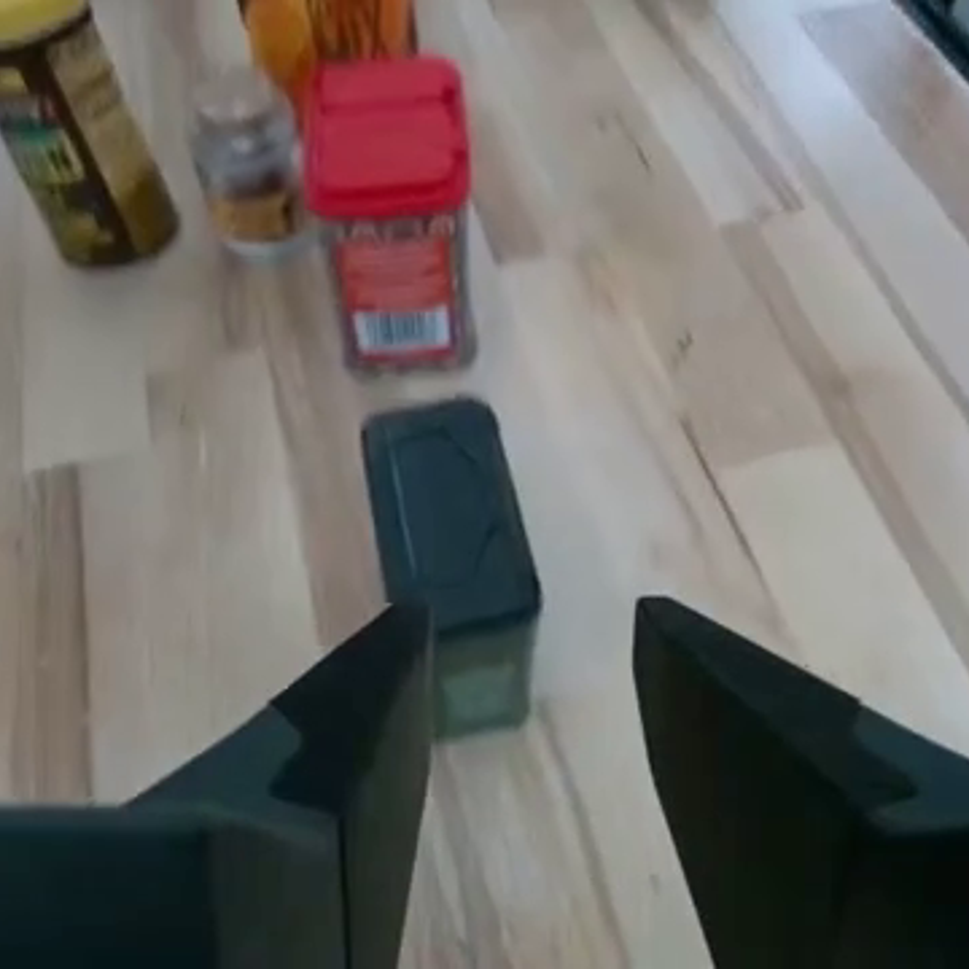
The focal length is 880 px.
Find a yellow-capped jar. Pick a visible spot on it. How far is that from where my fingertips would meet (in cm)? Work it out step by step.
Where the fingertips would meet: pixel (546, 644), depth ≈ 11.0 cm
Yellow-capped jar: pixel (79, 133), depth ≈ 28.8 cm
Ahead = object depth - fingertip depth = 28.8 - 11.0 = 17.8 cm
Right of the fingertips ≈ -13.9 cm
Down from the fingertips ≈ -13.8 cm
Straight-line distance = √(ahead² + right² + down²) = √(17.8² + (-13.9)² + (-13.8)²) = 26.5 cm
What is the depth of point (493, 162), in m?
0.36
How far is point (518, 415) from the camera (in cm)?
29.8
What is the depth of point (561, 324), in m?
0.32
